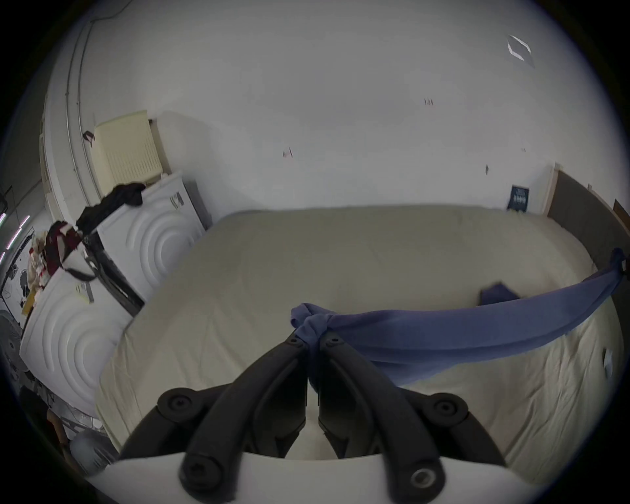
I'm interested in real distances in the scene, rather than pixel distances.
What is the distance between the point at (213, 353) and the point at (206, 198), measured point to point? 38.5 in
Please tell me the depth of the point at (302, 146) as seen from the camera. 29.0 in
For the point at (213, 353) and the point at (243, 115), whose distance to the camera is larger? the point at (243, 115)
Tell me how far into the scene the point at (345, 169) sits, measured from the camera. 30.3 in
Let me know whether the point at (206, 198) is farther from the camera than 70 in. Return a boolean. false
